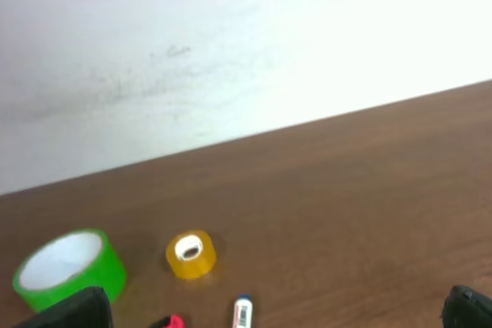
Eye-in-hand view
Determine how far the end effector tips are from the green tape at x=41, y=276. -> approx 36.7 cm
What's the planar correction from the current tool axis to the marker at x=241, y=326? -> 3.2 cm left; 15.8 cm down
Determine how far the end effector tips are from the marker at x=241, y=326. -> approx 20.6 cm
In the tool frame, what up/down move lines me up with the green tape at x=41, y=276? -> 17.3 cm down
